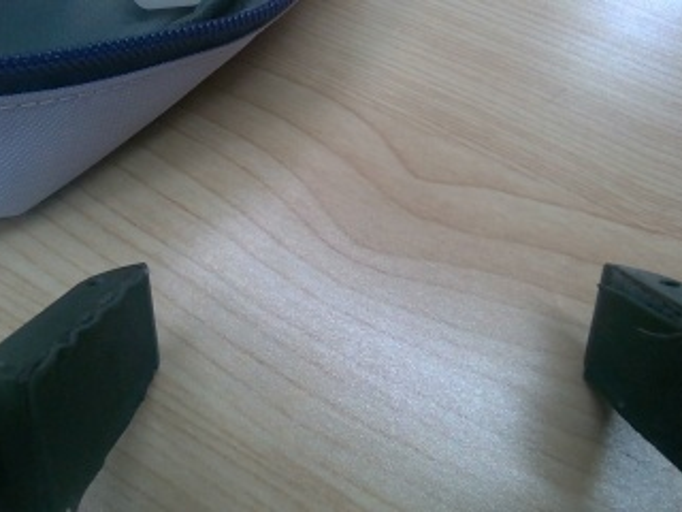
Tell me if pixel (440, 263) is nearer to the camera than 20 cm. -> yes
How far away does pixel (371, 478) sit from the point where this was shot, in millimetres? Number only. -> 88
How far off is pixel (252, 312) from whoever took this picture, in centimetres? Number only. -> 10.2
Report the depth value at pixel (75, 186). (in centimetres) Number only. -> 11.7
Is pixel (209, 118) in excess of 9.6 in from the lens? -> no
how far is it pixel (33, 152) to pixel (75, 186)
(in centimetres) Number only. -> 2.1
